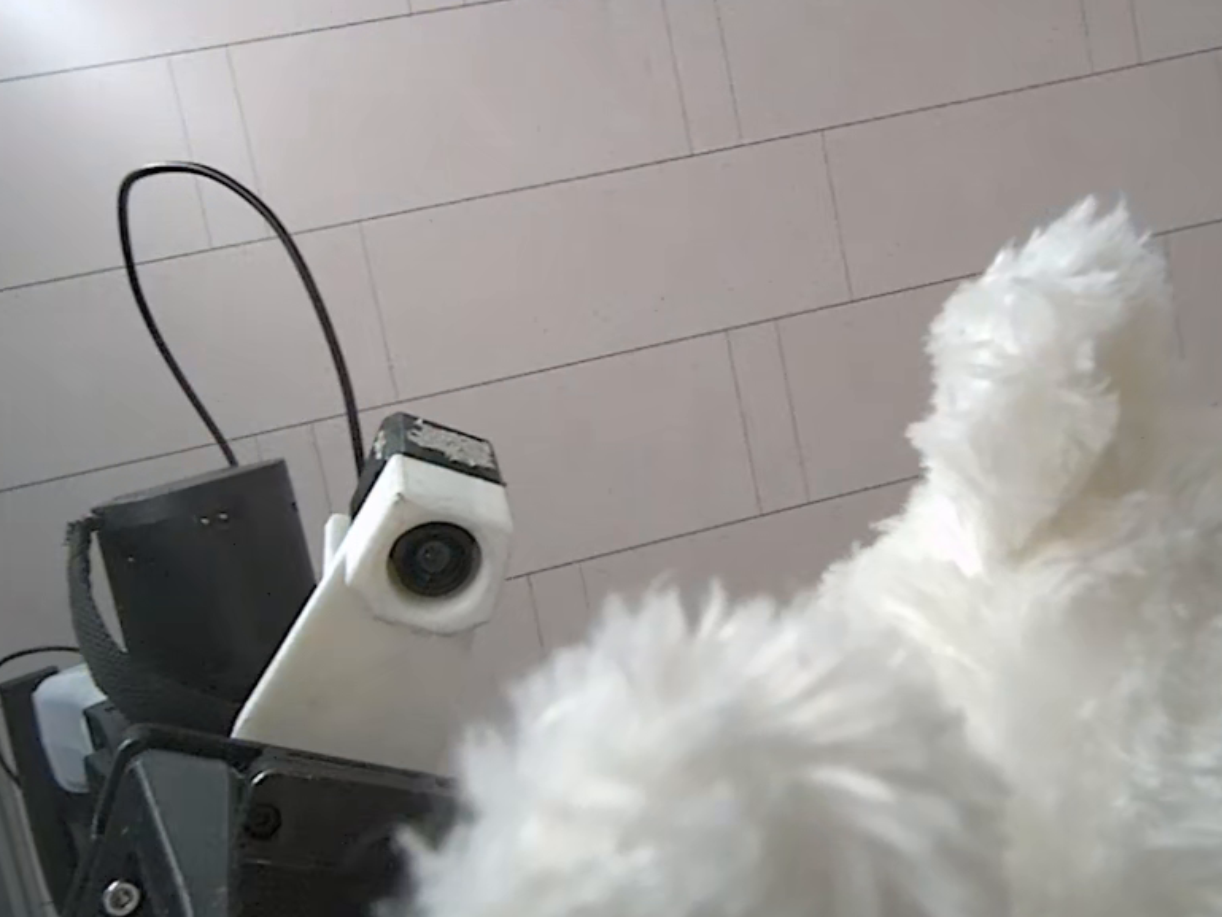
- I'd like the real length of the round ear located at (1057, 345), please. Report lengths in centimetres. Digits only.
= 3.6
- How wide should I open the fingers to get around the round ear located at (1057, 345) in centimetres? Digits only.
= 2.5
